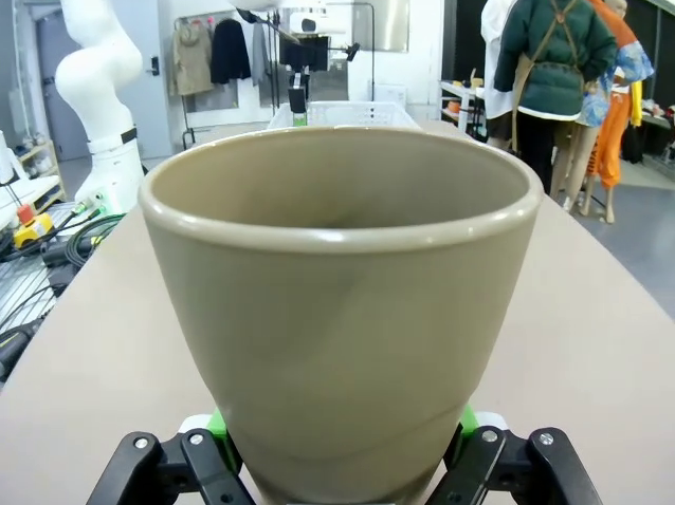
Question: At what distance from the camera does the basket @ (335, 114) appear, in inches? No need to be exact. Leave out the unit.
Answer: 26

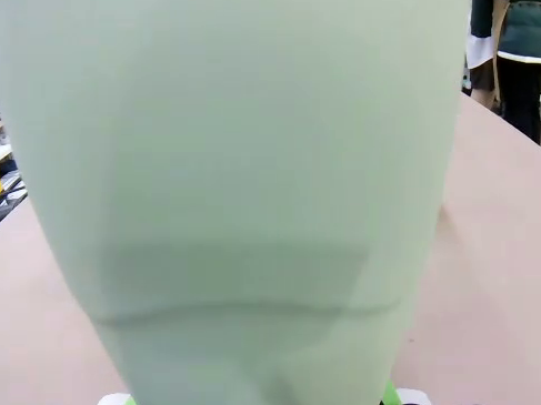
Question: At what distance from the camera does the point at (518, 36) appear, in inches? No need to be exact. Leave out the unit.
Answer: 54

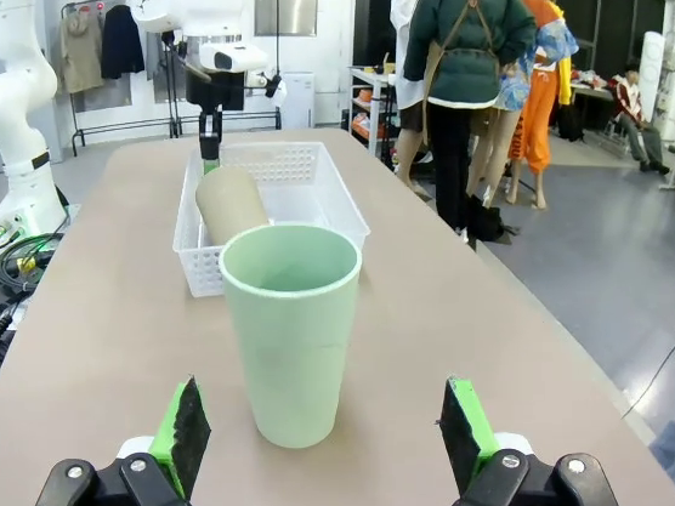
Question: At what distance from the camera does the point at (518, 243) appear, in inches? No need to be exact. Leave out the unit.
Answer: 96

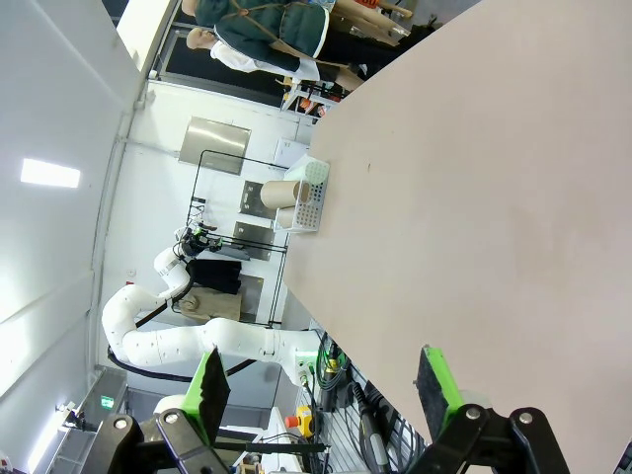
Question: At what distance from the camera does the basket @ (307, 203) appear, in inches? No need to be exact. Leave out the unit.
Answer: 35

